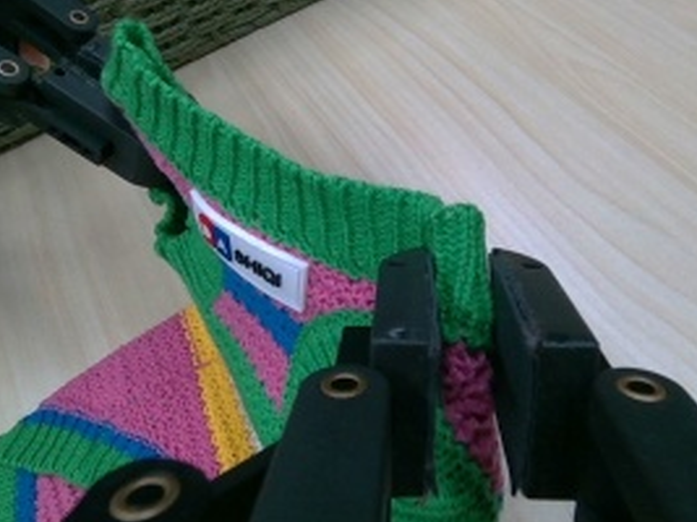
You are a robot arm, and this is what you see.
The estimated depth of the point at (194, 189) from the camera is 16.4 cm.
Seen from the camera, of the point at (61, 400) and the point at (695, 19) the further one is the point at (695, 19).
From the look of it, the point at (24, 468) is 22.5 cm from the camera.
Measured point to point, the point at (596, 121) and the point at (604, 176) are 3.5 cm apart.
